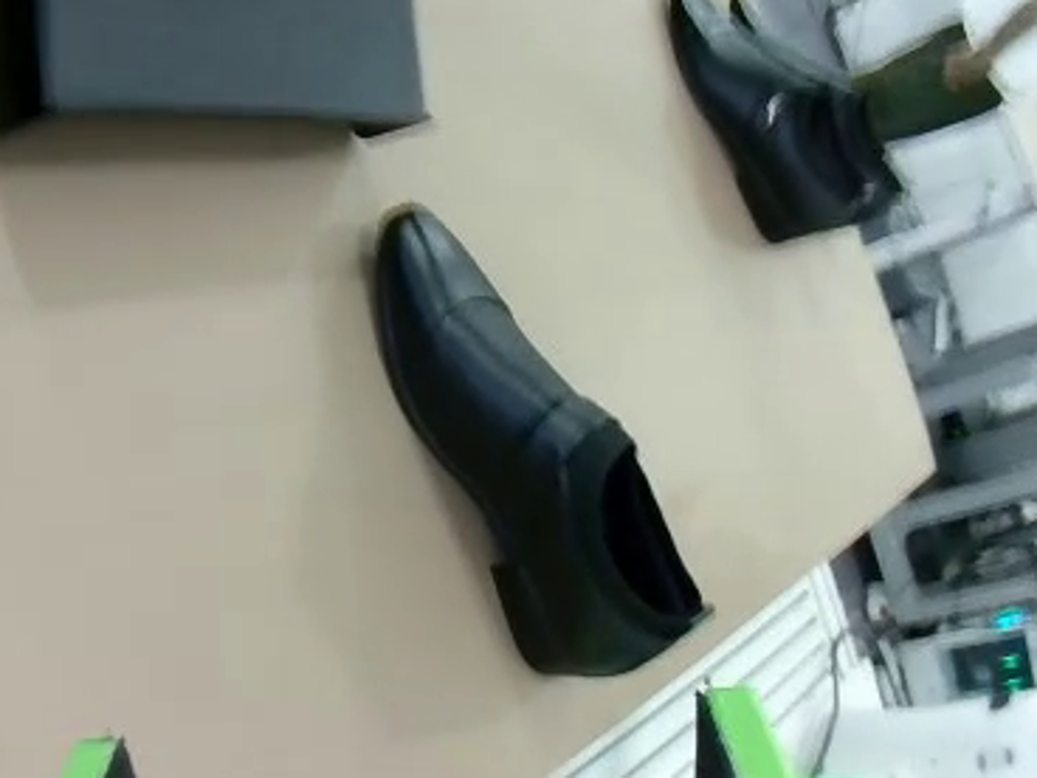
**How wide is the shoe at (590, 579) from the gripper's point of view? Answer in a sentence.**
The width of the shoe at (590, 579) is 8.3 cm.

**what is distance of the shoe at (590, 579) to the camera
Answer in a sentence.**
From the viewpoint of this photo, the shoe at (590, 579) is 48.6 cm away.

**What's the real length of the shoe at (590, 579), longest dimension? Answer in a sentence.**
In the real world, the longest dimension of the shoe at (590, 579) is about 26.8 cm.

